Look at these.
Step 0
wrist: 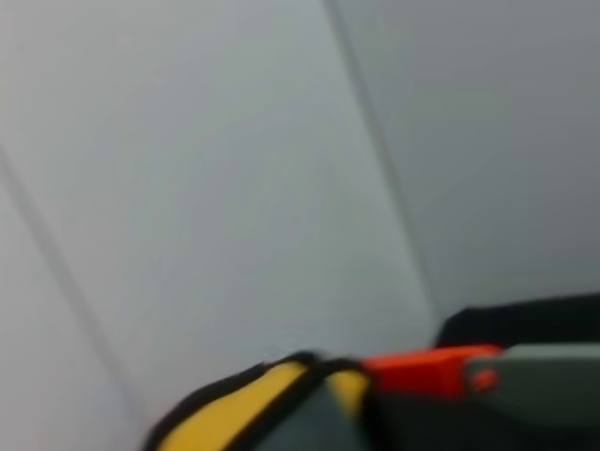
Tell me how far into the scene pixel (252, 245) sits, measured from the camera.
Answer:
around 54.0 centimeters
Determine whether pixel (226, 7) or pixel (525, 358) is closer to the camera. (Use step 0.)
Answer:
pixel (525, 358)
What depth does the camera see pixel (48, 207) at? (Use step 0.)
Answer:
around 38.5 centimeters
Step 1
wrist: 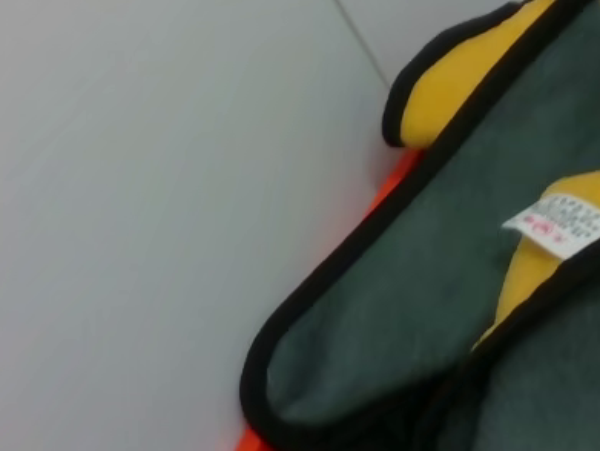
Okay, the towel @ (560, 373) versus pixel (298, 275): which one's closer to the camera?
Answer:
the towel @ (560, 373)
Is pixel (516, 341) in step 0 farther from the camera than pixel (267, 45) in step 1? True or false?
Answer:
true
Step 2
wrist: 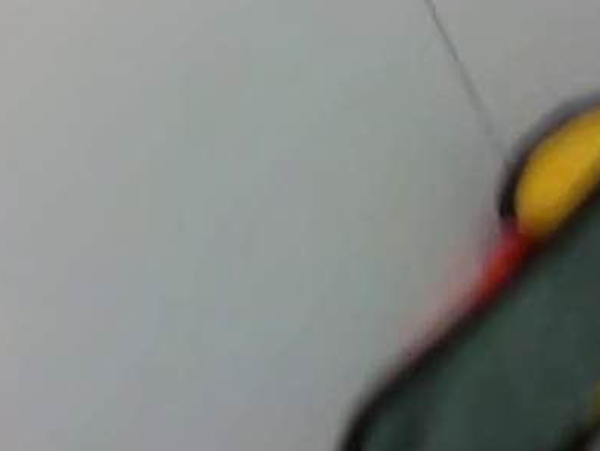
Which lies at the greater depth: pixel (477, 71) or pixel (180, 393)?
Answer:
pixel (477, 71)
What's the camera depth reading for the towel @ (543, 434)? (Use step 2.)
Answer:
around 29.2 centimeters
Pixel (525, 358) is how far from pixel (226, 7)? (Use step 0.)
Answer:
around 27.6 centimeters
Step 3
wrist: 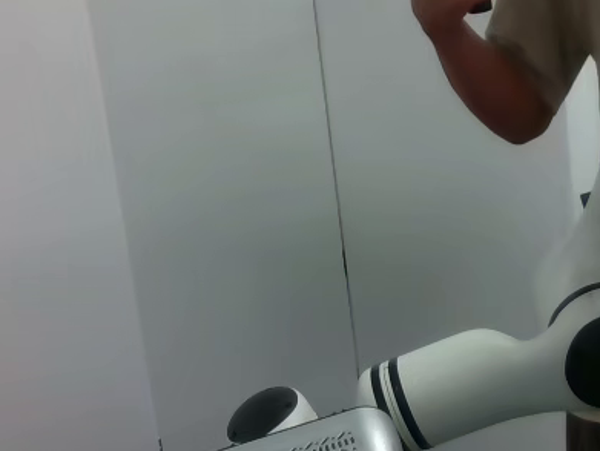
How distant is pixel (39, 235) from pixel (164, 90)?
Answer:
around 62.4 centimeters
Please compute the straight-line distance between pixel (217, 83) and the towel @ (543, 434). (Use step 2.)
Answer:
around 14.8 centimeters
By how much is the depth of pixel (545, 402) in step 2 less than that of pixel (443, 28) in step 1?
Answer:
12.6 centimeters
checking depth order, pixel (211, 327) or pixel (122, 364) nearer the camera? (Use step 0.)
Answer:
pixel (122, 364)
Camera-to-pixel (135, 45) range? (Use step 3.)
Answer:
around 138.5 centimeters
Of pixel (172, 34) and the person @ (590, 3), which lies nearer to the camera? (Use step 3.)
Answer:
the person @ (590, 3)
